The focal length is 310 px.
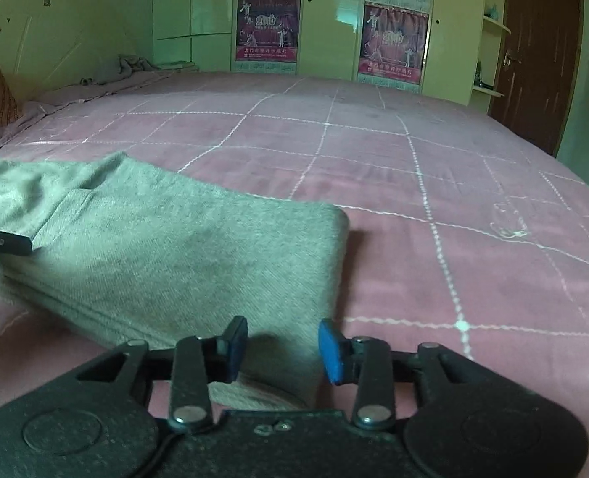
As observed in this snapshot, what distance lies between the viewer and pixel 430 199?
347 millimetres

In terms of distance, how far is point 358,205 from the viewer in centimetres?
31.6

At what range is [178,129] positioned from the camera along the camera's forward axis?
1.667 ft

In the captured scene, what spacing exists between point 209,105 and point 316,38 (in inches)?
53.74

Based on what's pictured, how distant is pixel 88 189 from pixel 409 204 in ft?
1.207

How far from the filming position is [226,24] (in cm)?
160.0

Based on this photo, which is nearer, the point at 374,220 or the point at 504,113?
the point at 374,220

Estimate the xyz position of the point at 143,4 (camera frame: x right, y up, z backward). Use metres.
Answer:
(-0.954, 1.538, -1.423)

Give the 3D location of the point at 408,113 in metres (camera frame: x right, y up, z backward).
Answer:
(0.294, 0.326, -0.723)

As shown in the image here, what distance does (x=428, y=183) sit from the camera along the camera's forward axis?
0.384 metres

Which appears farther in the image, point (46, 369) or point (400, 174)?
point (400, 174)

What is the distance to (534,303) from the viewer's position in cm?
20.5

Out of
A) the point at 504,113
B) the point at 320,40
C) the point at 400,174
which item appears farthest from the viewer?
the point at 504,113

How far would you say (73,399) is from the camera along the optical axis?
1.95 inches

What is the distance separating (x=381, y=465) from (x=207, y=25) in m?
2.182

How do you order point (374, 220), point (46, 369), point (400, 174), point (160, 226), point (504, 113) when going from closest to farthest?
1. point (46, 369)
2. point (160, 226)
3. point (374, 220)
4. point (400, 174)
5. point (504, 113)

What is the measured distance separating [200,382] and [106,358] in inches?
1.27

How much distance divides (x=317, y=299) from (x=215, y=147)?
1.097ft

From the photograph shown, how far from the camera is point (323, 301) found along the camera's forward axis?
0.187 metres

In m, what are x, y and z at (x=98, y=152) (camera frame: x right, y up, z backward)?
(-0.327, 0.150, -0.438)

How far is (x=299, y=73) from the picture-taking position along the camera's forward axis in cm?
173.5

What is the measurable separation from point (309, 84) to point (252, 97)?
357 millimetres

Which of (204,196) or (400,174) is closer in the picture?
(204,196)
